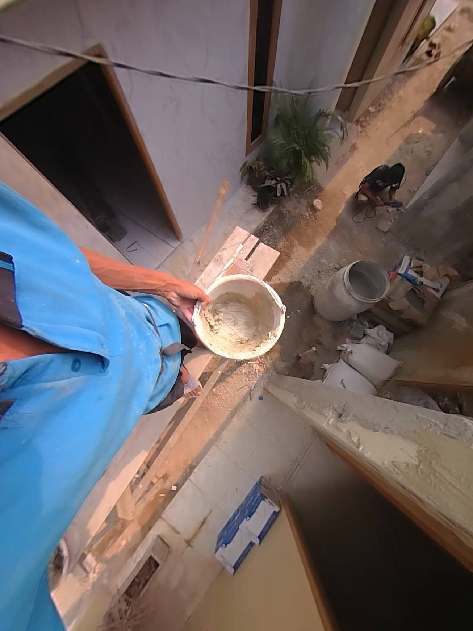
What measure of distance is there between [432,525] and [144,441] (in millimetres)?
1732

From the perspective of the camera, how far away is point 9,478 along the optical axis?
0.481ft

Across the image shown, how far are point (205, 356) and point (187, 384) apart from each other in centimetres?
20.9

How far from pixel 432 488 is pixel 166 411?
1.221 meters

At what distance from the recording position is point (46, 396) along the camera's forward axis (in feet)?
0.572

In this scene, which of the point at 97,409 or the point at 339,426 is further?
the point at 339,426

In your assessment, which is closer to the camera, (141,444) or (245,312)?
(245,312)

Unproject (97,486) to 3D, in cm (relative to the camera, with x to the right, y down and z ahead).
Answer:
(-81.0, 99.5, 125.7)

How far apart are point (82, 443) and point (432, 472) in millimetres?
648

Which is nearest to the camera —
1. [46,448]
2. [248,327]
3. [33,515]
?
[33,515]

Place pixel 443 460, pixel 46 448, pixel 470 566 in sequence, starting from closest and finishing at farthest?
pixel 46 448 → pixel 443 460 → pixel 470 566

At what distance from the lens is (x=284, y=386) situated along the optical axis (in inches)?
78.29

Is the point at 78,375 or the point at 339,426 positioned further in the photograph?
the point at 339,426

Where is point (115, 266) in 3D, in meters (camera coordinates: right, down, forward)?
(-0.258, -0.104, 0.461)

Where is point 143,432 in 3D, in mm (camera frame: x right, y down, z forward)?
(-563, 710, 1311)

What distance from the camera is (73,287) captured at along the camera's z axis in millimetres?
219

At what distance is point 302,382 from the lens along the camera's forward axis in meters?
1.687

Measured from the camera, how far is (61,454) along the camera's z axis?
7.10 inches

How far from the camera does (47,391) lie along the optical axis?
0.175 m

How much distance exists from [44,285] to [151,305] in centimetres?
35.9

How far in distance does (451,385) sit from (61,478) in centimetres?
274.0

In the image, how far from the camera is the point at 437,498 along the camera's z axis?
0.420 m

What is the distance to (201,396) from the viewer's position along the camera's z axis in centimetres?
205.2
